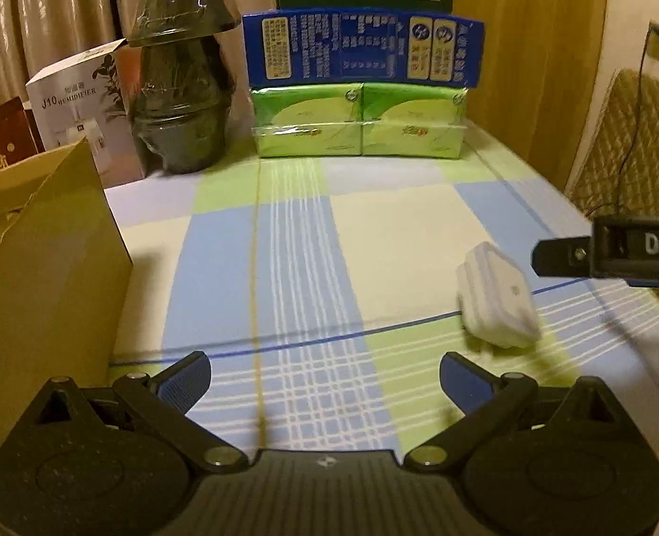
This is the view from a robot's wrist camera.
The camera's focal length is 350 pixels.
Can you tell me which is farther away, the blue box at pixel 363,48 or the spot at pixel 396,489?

the blue box at pixel 363,48

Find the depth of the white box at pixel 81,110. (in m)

0.318 meters

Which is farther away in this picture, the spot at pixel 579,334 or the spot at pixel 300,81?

the spot at pixel 300,81

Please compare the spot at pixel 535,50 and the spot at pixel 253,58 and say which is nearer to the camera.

the spot at pixel 253,58

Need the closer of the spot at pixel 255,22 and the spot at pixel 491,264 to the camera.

the spot at pixel 491,264

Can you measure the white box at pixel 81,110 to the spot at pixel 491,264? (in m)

0.461 meters

